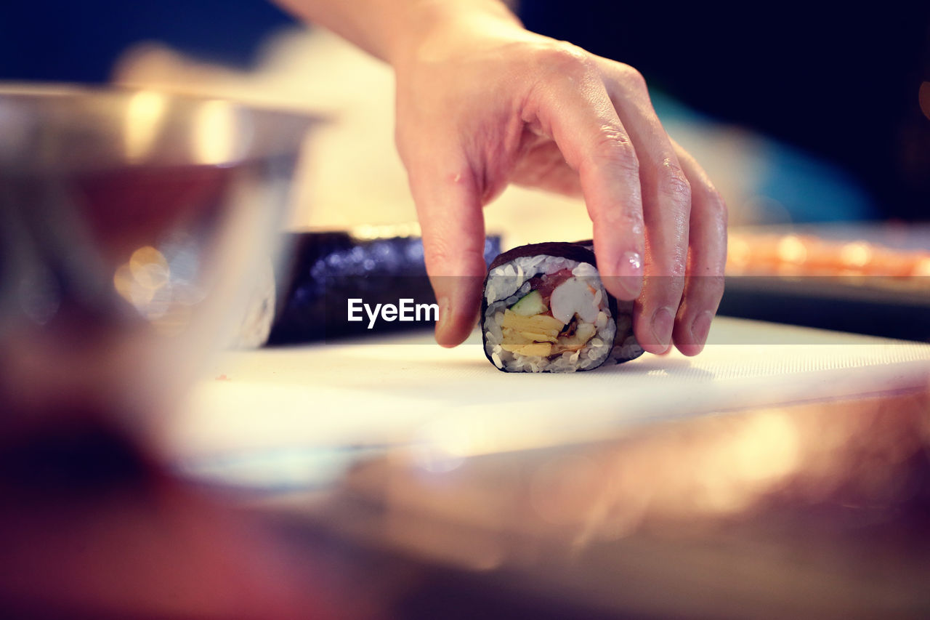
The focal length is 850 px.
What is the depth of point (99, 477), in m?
0.18
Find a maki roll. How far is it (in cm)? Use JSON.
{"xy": [554, 311], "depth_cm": 28.3}
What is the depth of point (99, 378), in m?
0.19
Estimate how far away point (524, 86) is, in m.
0.30
